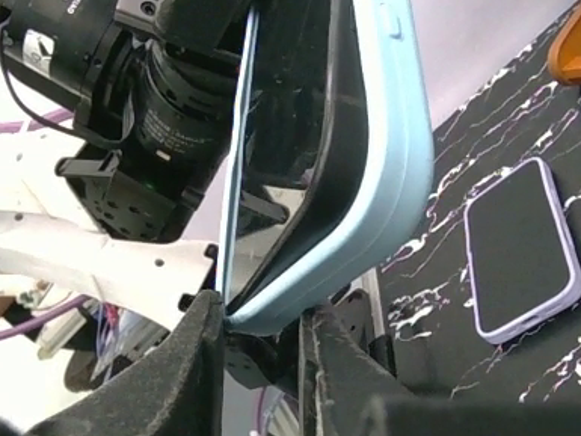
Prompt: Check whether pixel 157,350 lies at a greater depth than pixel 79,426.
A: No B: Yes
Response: B

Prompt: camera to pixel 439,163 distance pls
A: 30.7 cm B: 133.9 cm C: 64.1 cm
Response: C

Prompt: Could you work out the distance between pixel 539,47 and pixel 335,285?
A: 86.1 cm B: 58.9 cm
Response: B

